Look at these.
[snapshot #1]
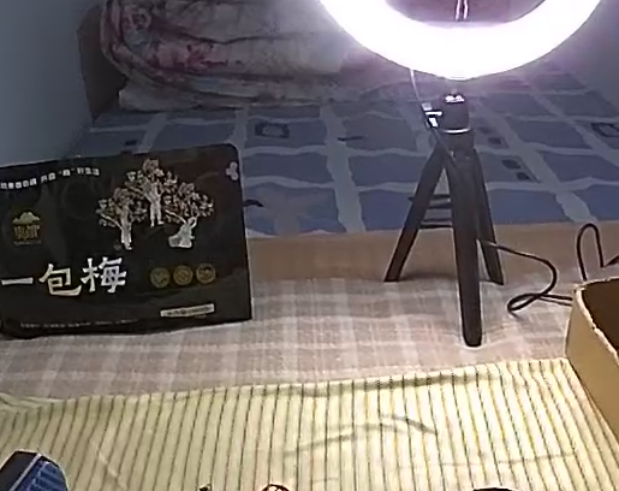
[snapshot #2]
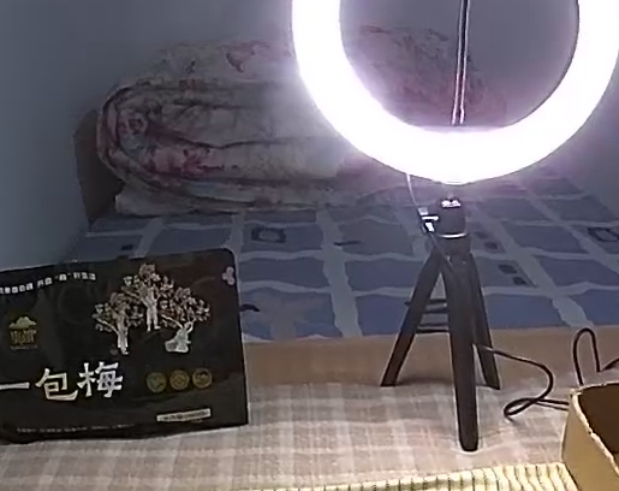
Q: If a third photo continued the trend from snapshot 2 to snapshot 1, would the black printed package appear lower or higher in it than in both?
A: higher
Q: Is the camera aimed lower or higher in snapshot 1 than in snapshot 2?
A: lower
